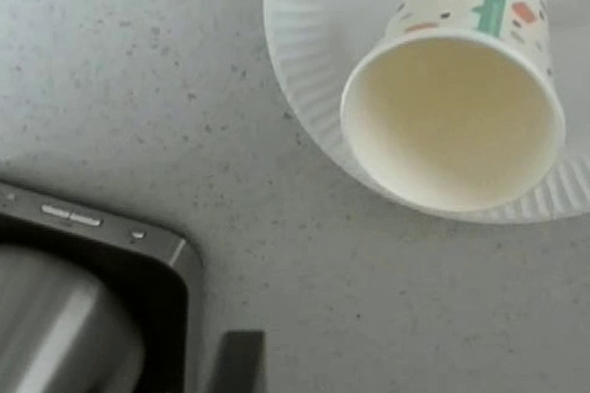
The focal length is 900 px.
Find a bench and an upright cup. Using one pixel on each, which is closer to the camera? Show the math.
Bench: at (526, 352), depth ≈ 57.9 cm
Upright cup: at (456, 85), depth ≈ 33.2 cm
Comparison: 33.2 < 57.9
Answer: upright cup
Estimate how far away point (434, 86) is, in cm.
33.4
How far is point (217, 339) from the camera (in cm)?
65.3
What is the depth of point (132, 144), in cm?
53.7
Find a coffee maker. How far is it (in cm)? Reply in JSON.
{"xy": [15, 339], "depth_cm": 52.9}
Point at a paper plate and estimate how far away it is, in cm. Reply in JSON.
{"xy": [317, 6], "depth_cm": 43.3}
